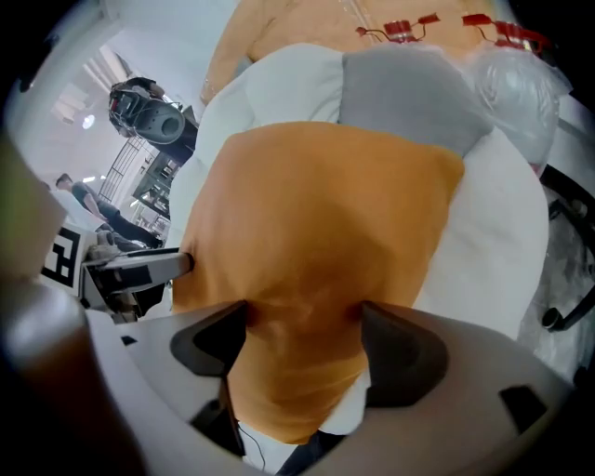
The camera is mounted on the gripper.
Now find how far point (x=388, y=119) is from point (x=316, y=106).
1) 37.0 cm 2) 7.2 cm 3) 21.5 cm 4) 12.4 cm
4)
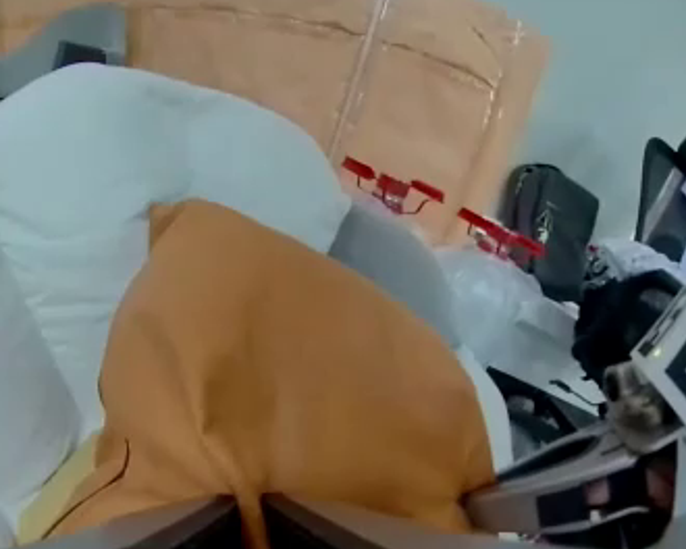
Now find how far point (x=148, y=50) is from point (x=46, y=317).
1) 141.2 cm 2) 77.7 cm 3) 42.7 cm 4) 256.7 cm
2)
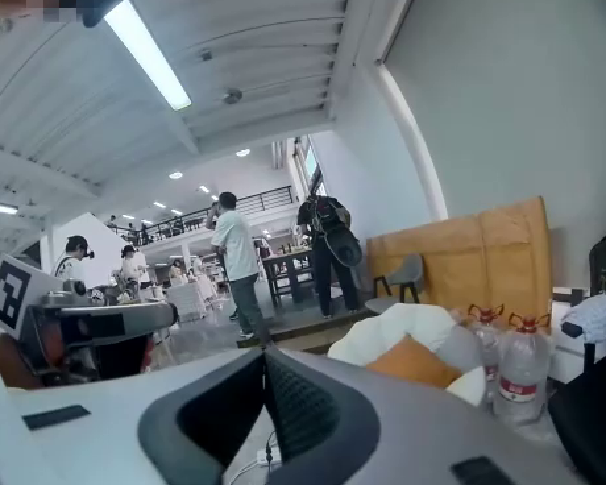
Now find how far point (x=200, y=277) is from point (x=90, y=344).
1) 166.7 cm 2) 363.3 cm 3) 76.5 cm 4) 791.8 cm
2)
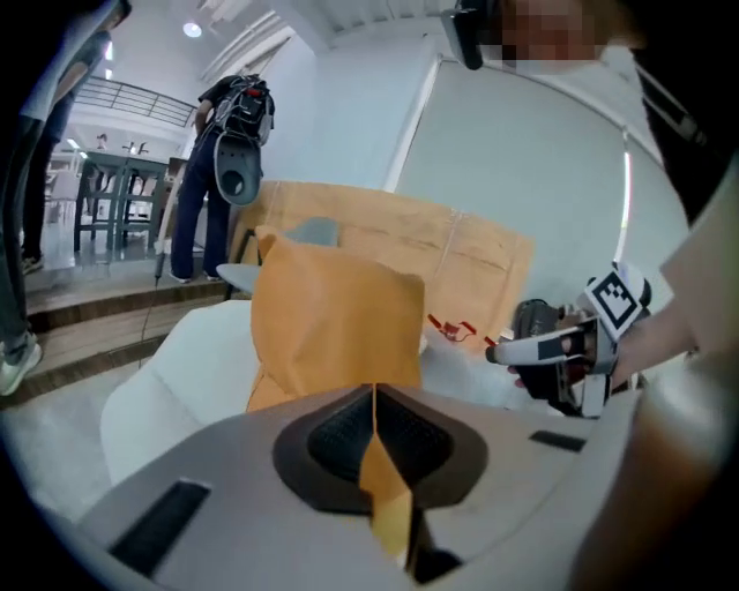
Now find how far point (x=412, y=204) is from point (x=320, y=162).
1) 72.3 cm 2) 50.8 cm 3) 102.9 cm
1)
